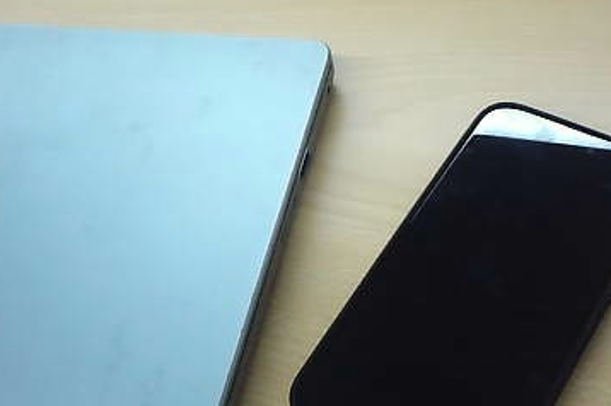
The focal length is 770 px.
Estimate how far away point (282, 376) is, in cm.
29.6
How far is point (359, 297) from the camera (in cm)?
29.9
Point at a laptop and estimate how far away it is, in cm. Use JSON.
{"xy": [9, 229], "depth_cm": 34.0}
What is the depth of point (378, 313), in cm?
29.3
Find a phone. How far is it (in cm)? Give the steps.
Location: (434, 379)
Edge pixels: (390, 241), (578, 356)
Size in pixels = sqrt((578 - 390)^2 + (356 - 241)^2) = 220 px
Real size: about 8.0 cm
Distance from the camera = focal length * real size / size in pixels = 770 * 8.0 / 220 = 28.0 cm
